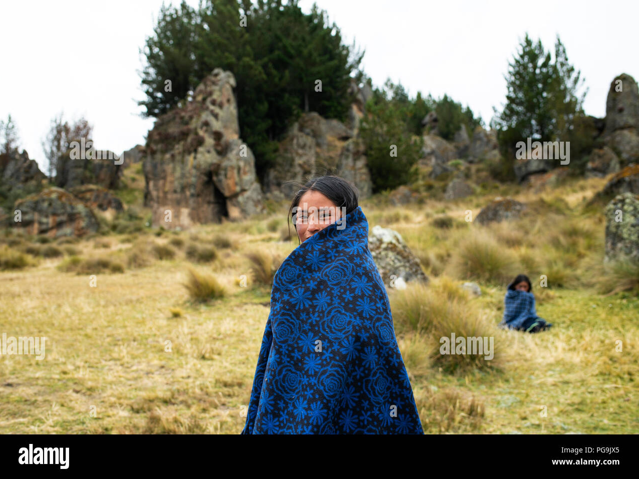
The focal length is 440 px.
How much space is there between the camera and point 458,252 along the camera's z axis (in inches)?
354

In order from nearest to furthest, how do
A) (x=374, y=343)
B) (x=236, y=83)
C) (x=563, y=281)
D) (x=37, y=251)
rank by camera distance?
(x=374, y=343)
(x=563, y=281)
(x=37, y=251)
(x=236, y=83)

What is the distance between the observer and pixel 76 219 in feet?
66.1

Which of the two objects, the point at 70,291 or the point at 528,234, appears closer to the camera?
the point at 70,291

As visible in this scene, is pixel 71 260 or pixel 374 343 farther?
pixel 71 260

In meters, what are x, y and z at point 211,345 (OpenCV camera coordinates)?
(-1.23, 1.20, 5.06)

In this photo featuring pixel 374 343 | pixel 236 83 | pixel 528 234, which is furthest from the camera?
pixel 236 83

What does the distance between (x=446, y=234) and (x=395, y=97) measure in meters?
52.6

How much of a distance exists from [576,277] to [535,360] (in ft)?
14.1

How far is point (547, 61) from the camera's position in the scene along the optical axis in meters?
29.4

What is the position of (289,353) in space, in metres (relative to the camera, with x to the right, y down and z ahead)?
(-0.11, 0.40, 1.57)

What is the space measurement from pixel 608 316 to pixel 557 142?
23758 millimetres

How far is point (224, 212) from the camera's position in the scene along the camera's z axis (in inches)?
1029

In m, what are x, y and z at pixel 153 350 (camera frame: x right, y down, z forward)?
(-1.84, 1.23, 4.92)

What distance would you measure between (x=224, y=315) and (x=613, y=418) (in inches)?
190

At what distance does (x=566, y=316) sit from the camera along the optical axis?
6039 mm

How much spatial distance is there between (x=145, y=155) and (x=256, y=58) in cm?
1002

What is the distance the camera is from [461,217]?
16.5 meters

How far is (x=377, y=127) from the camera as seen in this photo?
29458 mm

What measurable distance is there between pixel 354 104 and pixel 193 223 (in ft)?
73.7

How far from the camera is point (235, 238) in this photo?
15.7 meters

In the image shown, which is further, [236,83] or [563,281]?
[236,83]

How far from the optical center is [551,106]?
27.1 meters
